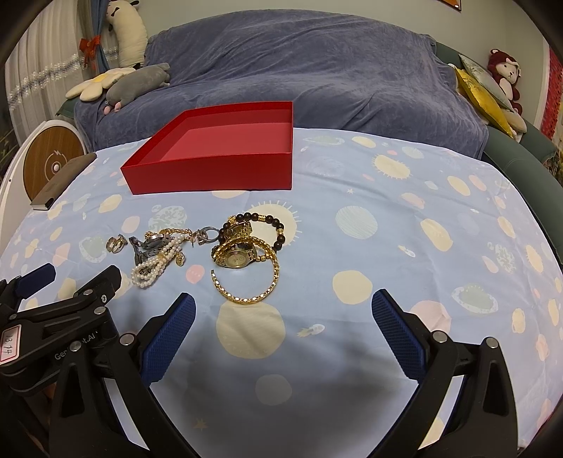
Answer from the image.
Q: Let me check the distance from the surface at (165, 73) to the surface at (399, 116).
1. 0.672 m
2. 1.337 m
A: 2.
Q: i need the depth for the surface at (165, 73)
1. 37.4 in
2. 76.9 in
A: 1.
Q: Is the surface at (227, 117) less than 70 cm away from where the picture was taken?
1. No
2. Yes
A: 2.
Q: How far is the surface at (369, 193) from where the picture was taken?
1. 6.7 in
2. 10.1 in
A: 2.
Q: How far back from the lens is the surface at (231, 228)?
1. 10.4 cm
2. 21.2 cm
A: 2.
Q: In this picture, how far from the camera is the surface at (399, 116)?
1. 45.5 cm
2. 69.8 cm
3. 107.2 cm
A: 2.
